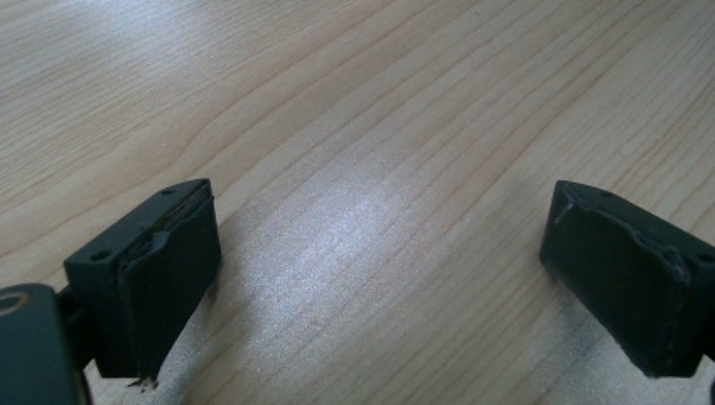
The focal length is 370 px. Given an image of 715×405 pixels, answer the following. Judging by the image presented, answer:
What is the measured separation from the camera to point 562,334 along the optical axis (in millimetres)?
96

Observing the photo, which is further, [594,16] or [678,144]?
[594,16]

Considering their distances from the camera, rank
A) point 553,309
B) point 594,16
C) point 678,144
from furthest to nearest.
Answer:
point 594,16
point 678,144
point 553,309

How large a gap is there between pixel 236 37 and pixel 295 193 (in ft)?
0.220

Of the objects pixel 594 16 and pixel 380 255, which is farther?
pixel 594 16

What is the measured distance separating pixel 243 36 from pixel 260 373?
0.372 feet

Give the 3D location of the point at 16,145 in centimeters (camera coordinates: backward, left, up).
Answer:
(-11.4, 10.7, 1.8)

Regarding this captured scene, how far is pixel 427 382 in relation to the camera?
0.297ft

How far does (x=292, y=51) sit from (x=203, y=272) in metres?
0.086

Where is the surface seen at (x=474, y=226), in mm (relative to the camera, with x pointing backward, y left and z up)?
(-107, -34, -7)

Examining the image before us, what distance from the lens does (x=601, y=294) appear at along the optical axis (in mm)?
75

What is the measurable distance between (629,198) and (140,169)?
0.150m

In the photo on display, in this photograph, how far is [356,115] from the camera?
12.1 cm

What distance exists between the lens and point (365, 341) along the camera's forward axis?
0.094 meters

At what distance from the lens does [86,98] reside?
0.397 ft

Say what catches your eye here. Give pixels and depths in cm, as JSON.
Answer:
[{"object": "table", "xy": [354, 127], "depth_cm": 11.9}]

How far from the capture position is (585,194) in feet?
0.258

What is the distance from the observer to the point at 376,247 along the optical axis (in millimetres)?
104
